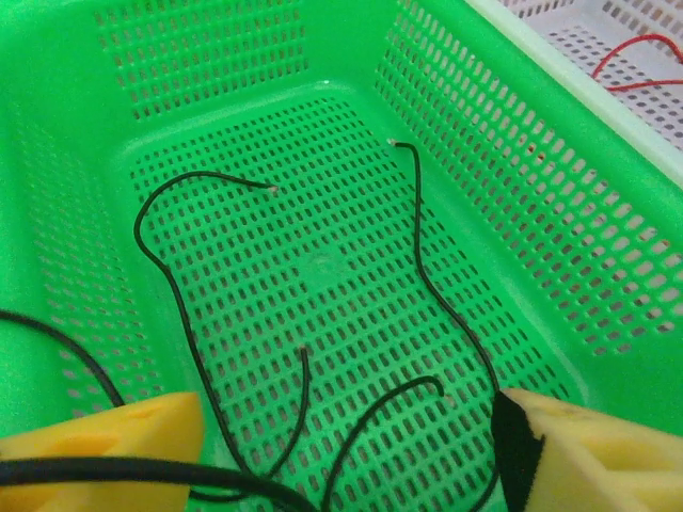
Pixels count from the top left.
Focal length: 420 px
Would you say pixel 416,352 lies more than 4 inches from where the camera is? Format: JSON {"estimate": true}
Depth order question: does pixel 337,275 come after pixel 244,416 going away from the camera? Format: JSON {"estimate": true}
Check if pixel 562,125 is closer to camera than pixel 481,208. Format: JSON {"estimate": true}
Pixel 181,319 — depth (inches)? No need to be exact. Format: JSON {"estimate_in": 9}
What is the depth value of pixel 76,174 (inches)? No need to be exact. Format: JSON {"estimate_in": 9}
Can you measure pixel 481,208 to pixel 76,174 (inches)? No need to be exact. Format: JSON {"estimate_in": 9}
